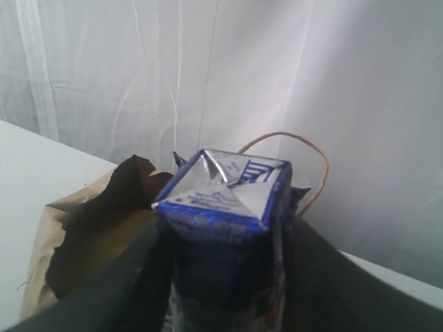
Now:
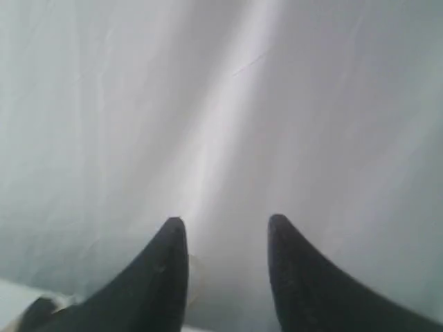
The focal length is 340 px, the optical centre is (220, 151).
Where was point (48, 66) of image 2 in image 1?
out of view
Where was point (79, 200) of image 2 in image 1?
[158, 78]
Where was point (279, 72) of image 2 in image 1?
out of view
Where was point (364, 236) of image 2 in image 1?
out of view
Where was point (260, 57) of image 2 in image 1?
out of view
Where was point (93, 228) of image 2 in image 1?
[171, 112]
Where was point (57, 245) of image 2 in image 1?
[133, 126]
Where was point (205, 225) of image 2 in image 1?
[300, 124]
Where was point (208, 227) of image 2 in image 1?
[303, 126]
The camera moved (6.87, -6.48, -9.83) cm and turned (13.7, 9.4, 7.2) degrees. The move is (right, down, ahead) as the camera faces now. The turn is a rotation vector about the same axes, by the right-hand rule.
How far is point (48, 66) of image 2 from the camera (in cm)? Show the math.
Match in image 1: out of view, so can't triangulate
Estimated depth ≈ 65.4 cm
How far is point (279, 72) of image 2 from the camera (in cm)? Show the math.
Match in image 1: out of view, so can't triangulate
Estimated depth ≈ 57.3 cm
